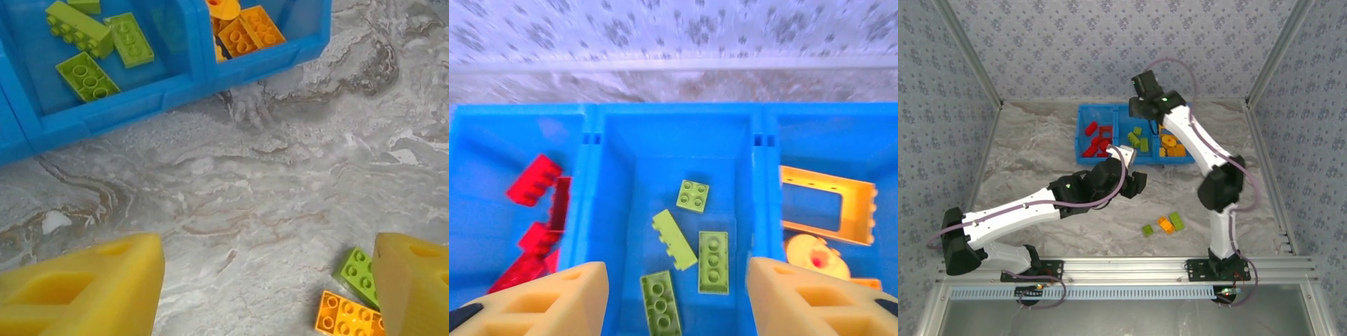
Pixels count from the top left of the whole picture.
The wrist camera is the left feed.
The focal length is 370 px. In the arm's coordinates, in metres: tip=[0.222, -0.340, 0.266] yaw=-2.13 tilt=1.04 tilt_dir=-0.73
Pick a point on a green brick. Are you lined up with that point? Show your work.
Green brick: at (360, 273)
Spot straight below the gripper: (185, 317)
Error right in the image ~ 0.150 m
Error up in the image ~ 0.036 m
Image right, in the arm's axes = (cos(yaw), sin(yaw)) = (cos(-2.13), sin(-2.13)) = (-0.531, -0.848)
Image up, in the arm's axes = (-sin(yaw), cos(yaw)) = (0.848, -0.531)
Move = error right * image right + error up * image up = 0.150 * (-0.531, -0.848) + 0.036 * (0.848, -0.531) = (-0.049, -0.146) m
Target = tip + move = (0.222, -0.340) + (-0.049, -0.146) = (0.173, -0.486) m
Distance to move = sqrt((-0.049)**2 + (-0.146)**2) = 0.154 m
Lined up (within 0.02 m)? 0.154 >= 0.02, so no
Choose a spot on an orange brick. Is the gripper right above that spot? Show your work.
Orange brick: at (344, 316)
Spot straight below the gripper: (185, 317)
Error right in the image ~ 0.131 m
Error up in the image ~ 0.002 m
Image right, in the arm's axes = (cos(yaw), sin(yaw)) = (cos(-2.13), sin(-2.13)) = (-0.531, -0.848)
Image up, in the arm's axes = (-sin(yaw), cos(yaw)) = (0.848, -0.531)
Move = error right * image right + error up * image up = 0.131 * (-0.531, -0.848) + 0.002 * (0.848, -0.531) = (-0.068, -0.112) m
Target = tip + move = (0.222, -0.340) + (-0.068, -0.112) = (0.154, -0.452) m
Distance to move = sqrt((-0.068)**2 + (-0.112)**2) = 0.131 m
Lined up (within 0.02 m)? 0.131 >= 0.02, so no
